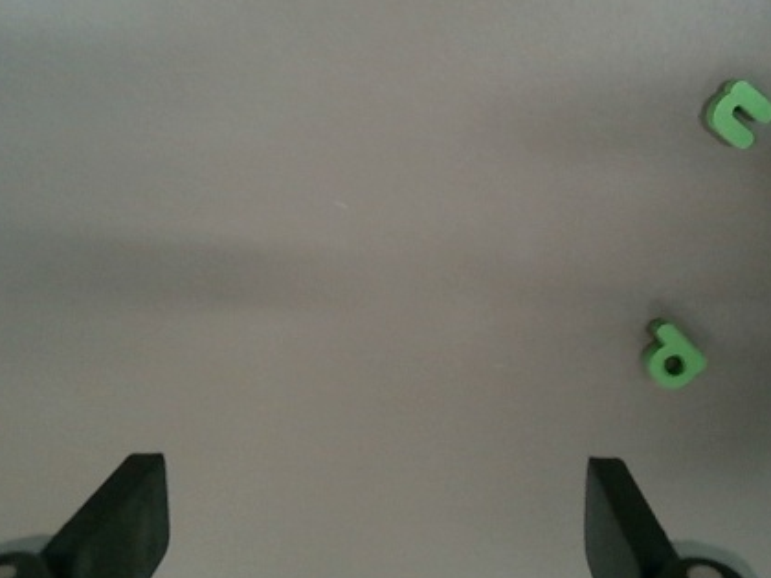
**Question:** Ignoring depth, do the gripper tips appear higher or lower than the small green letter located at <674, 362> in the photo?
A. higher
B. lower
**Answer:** B

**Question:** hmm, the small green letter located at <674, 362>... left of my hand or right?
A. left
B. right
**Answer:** B

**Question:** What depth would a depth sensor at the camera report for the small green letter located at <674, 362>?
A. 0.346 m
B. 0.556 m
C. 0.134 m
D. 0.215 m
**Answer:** A

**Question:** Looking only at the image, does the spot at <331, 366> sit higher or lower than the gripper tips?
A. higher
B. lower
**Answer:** A

